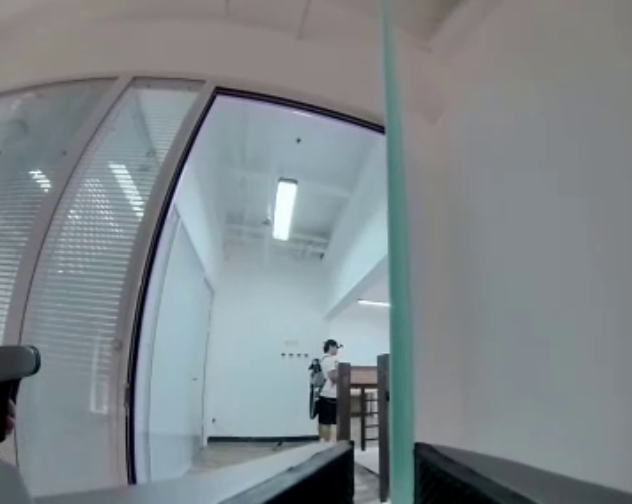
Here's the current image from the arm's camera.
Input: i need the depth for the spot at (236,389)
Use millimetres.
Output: 3818 mm
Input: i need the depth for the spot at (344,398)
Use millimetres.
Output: 2892 mm
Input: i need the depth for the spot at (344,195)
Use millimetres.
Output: 3722 mm
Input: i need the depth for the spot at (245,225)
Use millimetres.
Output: 4579 mm
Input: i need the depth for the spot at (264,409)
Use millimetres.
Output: 3774 mm
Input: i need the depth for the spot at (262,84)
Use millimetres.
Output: 1298 mm
